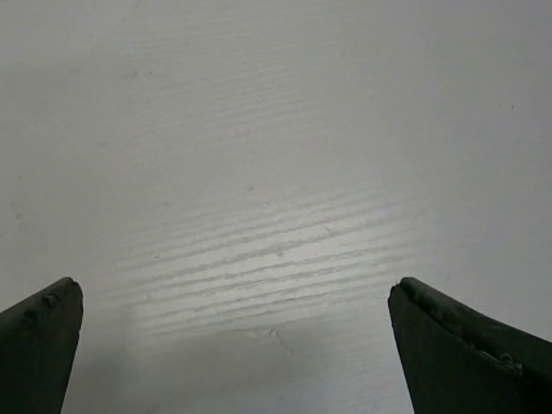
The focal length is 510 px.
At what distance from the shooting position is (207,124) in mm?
229

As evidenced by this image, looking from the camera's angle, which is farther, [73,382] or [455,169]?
[455,169]

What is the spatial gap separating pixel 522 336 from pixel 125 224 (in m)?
0.160

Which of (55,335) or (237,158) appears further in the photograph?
(237,158)

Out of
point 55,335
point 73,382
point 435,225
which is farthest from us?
point 435,225

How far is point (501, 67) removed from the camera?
0.262m

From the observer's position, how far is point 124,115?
0.223 metres

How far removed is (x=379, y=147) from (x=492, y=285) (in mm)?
79

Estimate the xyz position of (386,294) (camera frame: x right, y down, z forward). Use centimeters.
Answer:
(4.7, 3.8, 22.6)

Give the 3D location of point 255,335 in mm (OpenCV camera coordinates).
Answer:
(-9, 53, 213)

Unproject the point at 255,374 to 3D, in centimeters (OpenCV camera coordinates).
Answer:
(-0.9, 6.9, 21.1)

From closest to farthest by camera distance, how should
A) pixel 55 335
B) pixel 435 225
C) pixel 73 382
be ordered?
pixel 55 335 < pixel 73 382 < pixel 435 225

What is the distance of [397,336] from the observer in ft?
0.478

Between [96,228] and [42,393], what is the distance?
105 millimetres

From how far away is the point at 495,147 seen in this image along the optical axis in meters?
0.250

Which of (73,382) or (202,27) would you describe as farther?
(202,27)

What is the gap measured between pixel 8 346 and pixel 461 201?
20.1 centimetres

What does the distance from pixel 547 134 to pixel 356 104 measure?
9.6 centimetres

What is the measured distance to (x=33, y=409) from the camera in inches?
4.29

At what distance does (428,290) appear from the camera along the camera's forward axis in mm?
129

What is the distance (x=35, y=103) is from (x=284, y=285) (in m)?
0.135

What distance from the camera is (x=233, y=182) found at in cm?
22.5

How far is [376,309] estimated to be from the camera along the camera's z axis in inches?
8.81
